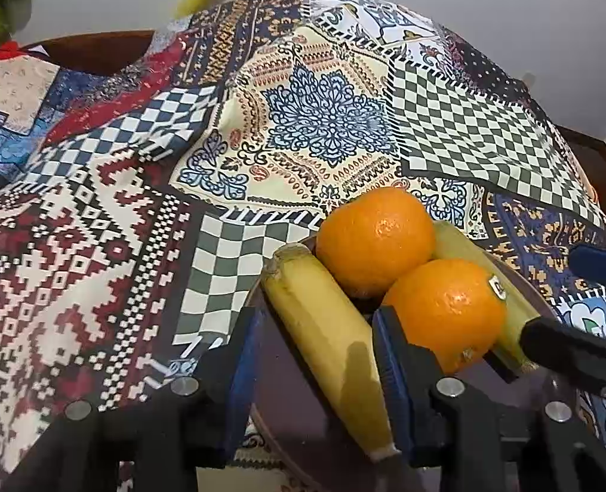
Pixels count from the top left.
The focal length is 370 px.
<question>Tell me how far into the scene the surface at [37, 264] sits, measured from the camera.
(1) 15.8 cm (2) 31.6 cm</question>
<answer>1</answer>
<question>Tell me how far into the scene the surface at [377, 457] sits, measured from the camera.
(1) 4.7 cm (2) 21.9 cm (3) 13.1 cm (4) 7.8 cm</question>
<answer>3</answer>
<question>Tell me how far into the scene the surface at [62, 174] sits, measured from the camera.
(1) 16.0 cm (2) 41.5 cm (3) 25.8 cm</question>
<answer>3</answer>
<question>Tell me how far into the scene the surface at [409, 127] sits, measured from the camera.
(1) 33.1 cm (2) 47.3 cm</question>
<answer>1</answer>
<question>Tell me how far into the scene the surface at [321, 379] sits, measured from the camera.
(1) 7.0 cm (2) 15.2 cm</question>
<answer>2</answer>
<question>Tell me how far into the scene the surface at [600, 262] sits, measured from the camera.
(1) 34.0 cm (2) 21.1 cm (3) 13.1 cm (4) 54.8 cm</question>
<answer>3</answer>
